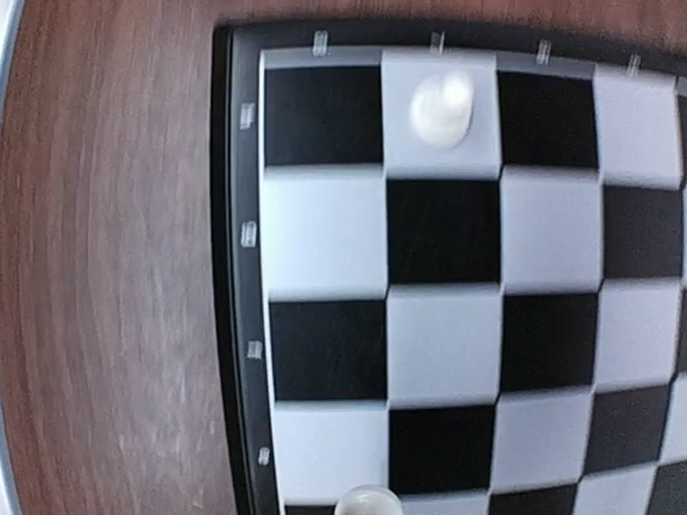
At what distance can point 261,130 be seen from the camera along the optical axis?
0.12 m

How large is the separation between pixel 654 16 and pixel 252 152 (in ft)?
0.49

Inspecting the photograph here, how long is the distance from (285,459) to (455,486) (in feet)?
0.17

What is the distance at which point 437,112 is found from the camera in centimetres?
11.7

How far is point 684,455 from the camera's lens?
126 mm

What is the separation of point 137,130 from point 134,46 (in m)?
0.03

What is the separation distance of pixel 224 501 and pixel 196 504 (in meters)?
0.01

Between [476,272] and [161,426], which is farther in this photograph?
[161,426]

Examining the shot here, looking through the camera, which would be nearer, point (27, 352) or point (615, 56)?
point (615, 56)

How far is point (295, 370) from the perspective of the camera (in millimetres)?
125

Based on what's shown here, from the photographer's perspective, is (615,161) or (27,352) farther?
(27,352)

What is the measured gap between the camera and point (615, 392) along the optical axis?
125 mm

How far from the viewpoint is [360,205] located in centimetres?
12.2

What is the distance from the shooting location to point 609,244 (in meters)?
0.12

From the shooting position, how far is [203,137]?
0.14 meters

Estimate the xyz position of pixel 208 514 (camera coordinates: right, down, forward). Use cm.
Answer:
(-4.8, 9.0, 14.5)

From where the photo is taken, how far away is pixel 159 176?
0.14m

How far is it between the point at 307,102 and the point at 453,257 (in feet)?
0.18

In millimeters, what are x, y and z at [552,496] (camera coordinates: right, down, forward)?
(66, 75, 127)

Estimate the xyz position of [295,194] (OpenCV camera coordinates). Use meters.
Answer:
(-0.012, -0.016, 0.122)

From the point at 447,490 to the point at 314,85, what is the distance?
0.12 metres
